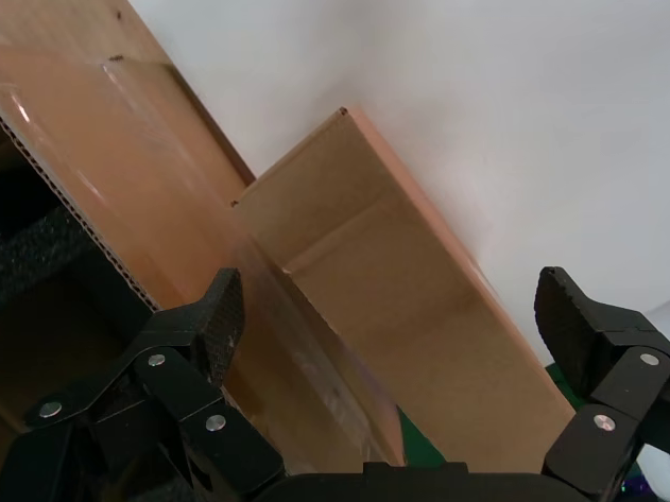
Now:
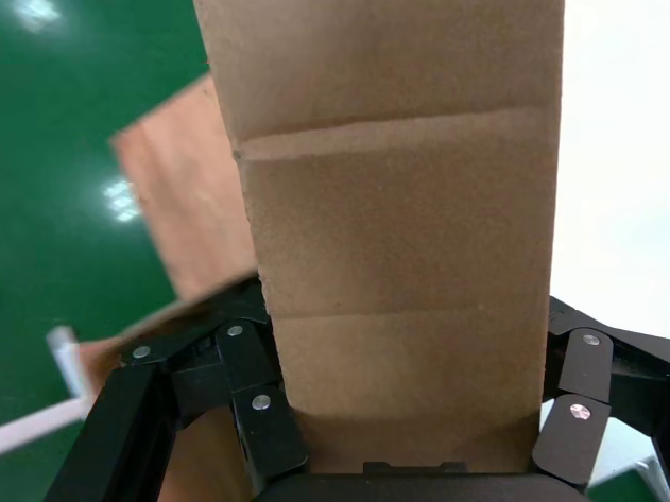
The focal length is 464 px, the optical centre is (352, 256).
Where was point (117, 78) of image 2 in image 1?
out of view
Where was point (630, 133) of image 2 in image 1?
out of view
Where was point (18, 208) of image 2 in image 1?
out of view
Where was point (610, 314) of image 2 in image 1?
[531, 195]
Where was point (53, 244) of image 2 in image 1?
out of view
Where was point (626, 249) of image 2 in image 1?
[557, 103]
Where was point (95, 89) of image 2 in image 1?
out of view
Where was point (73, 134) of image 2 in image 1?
out of view
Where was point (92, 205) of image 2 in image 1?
out of view
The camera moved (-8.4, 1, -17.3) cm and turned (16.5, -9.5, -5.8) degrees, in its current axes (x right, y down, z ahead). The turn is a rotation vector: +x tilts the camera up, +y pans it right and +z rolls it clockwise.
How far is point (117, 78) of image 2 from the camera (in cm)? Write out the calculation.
Same point in image 1: out of view, so can't triangulate
Depth ≈ 60.4 cm
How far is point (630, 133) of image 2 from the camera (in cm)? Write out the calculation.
Same point in image 1: out of view, so can't triangulate
Depth ≈ 52.4 cm
